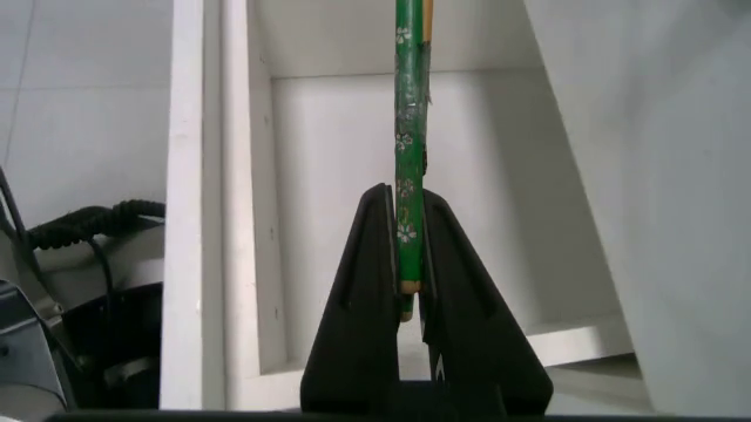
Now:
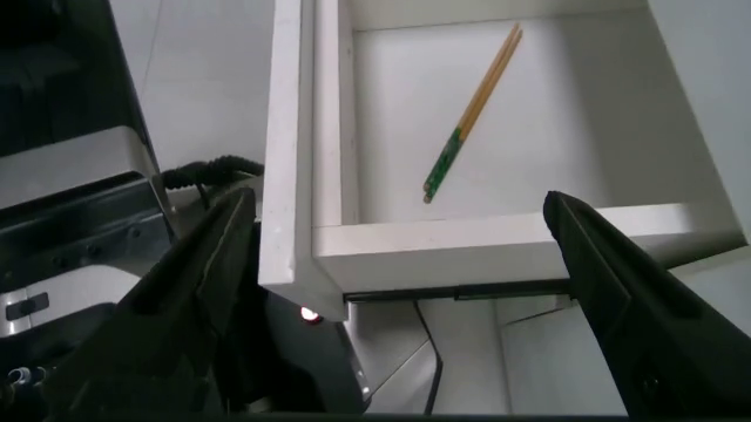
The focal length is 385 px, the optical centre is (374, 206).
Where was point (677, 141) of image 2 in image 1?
[591, 205]
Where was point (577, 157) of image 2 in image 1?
[503, 227]
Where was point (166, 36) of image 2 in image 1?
[41, 35]
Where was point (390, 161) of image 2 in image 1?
[315, 235]
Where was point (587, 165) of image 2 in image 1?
[512, 235]
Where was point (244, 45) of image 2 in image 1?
[144, 51]
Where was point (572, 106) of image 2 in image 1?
[497, 170]
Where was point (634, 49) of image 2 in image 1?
[551, 108]
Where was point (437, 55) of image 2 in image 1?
[361, 113]
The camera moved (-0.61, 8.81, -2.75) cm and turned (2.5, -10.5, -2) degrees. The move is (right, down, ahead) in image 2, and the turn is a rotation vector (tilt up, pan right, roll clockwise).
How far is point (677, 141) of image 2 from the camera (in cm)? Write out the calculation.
In image 1: (591, 205)
Lens distortion: small
Without the rotation = (591, 205) rotated by (-2.5, 10.5, 2) degrees = (696, 233)
Disparity in y = 233 - 141 = 92 px
Pixels from centre = 233 - 206 = 27 px
Depth = (focal length * move down - pixels from centre * move ahead) / disparity = (385 * 8.81 - 27 * (-2.75)) / 92 = (3391.85 - (-74.25)) / 92 = 3466.1 / 92 = 37.7 cm
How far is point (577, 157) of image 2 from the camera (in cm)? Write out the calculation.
In image 1: (503, 227)
Lens distortion: small
Without the rotation = (503, 227) rotated by (-2.5, 10.5, 2) degrees = (587, 253)
Disparity in y = 253 - 157 = 96 px
Pixels from centre = 253 - 206 = 47 px
Depth = (focal length * move down - pixels from centre * move ahead) / disparity = (385 * 8.81 - 47 * (-2.75)) / 96 = (3391.85 - (-129.25)) / 96 = 3521.1 / 96 = 36.7 cm
